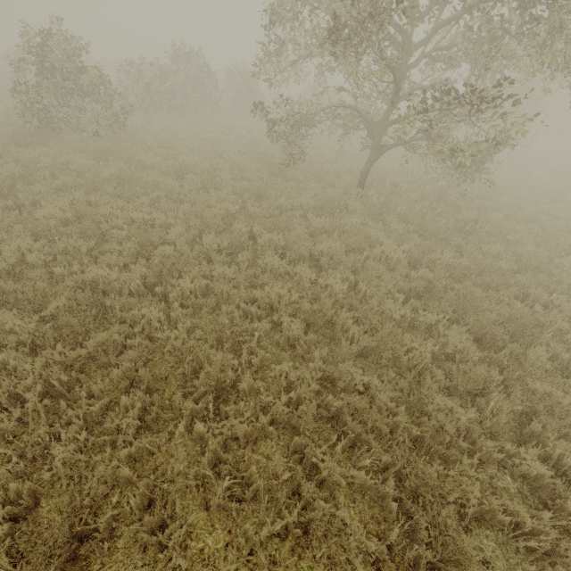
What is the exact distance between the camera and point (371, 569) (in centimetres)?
281

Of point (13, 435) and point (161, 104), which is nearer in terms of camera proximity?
point (13, 435)

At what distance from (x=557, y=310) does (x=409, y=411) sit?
4134 mm

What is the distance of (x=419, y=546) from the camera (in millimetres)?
2818

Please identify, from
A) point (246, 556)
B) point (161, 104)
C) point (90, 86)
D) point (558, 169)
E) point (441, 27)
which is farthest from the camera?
point (558, 169)

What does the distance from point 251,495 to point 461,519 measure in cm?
239

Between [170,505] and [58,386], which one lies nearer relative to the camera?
[170,505]

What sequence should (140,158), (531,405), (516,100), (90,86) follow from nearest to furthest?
1. (531,405)
2. (516,100)
3. (140,158)
4. (90,86)

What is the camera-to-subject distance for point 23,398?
358cm

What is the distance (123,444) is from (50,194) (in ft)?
23.4

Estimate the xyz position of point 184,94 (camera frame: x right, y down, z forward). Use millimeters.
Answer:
(-6639, -12547, 18719)

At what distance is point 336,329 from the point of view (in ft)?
17.0

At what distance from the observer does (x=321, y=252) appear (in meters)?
7.07

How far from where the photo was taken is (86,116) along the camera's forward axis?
14.5 meters

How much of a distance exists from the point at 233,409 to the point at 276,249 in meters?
4.42

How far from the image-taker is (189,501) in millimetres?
2949

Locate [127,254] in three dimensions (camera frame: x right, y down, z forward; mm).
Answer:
(-3187, -620, 5746)

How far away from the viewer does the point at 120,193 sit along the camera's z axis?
7.93 m

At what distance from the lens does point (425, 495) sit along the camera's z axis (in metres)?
3.15

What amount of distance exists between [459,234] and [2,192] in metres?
12.4

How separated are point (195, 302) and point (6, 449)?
2943mm

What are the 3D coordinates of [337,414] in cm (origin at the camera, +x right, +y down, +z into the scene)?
(72, 177, 392)

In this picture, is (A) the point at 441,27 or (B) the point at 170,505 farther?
(A) the point at 441,27
